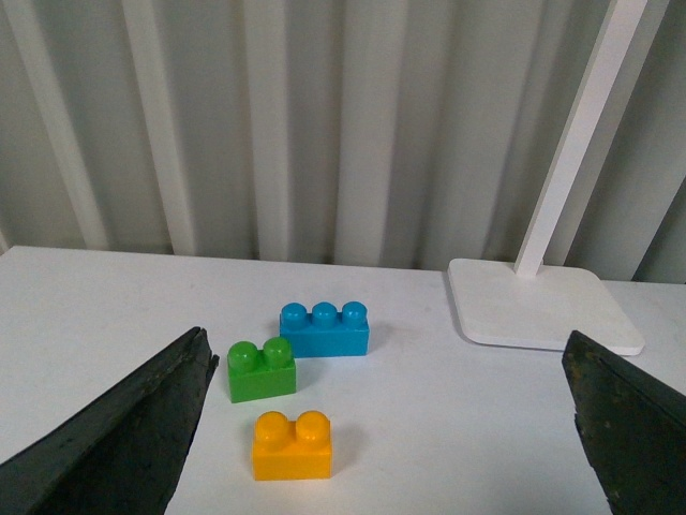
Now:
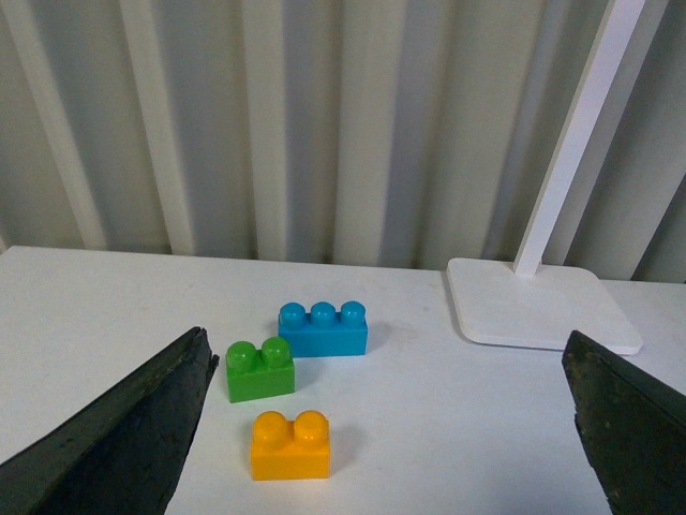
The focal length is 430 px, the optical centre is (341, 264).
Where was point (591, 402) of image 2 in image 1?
on the gripper
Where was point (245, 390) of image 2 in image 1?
[247, 390]
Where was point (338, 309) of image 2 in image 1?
[339, 309]
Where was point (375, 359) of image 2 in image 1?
[377, 360]
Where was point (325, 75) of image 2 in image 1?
[326, 76]
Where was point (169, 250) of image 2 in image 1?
[171, 250]
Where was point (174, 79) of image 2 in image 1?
[176, 80]
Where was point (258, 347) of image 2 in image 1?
[260, 347]
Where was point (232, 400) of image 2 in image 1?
[233, 400]
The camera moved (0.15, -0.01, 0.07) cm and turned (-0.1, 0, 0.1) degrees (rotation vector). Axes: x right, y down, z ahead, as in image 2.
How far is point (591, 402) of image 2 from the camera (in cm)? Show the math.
In image 1: it moves with the camera, so can't triangulate
Depth ≈ 8.8 cm
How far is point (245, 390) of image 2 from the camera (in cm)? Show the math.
In image 1: (247, 390)
Lens distortion: small
Without the rotation = (247, 390) rotated by (0.1, 0, -0.1) degrees = (247, 389)
Parallax in x = 247 - 245 = 2 px, too small to triangulate
Depth ≈ 41.7 cm
